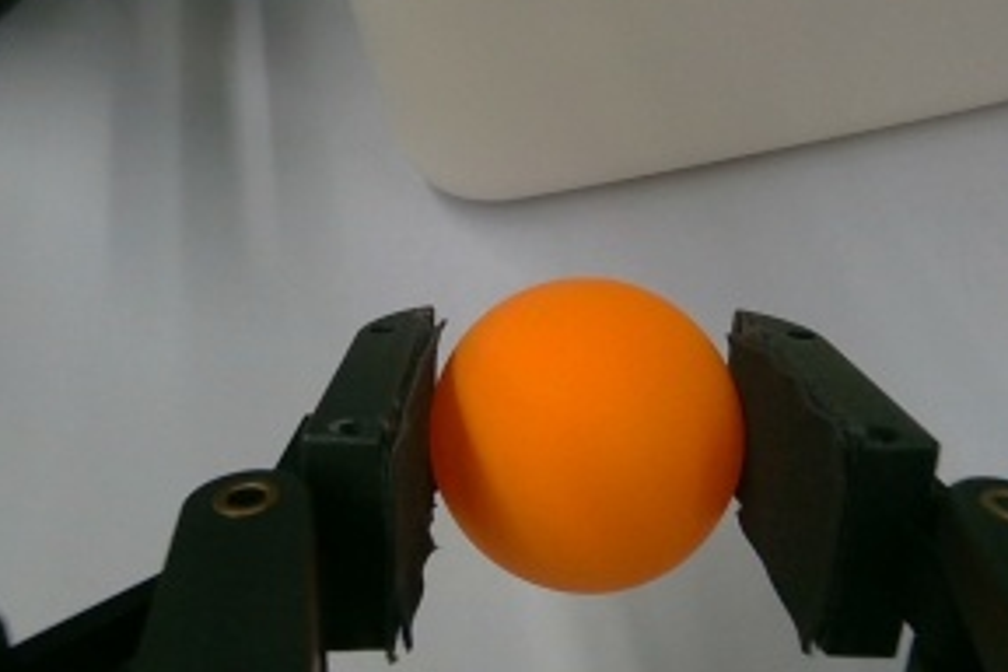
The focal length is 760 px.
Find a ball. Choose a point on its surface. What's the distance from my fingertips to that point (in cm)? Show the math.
Where the fingertips would meet: pixel (566, 355), depth ≈ 11.2 cm
Ball: pixel (586, 425), depth ≈ 7.2 cm
Ahead = object depth - fingertip depth = 7.2 - 11.2 = -4.0 cm
Right of the fingertips ≈ -0.1 cm
Down from the fingertips ≈ 0.4 cm
Total distance = √(ahead² + right² + down²) = √((-4.0)² + (-0.1)² + 0.4²) = 4.0 cm
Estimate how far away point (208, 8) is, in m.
0.302
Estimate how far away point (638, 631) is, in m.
0.175
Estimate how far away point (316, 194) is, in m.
0.250
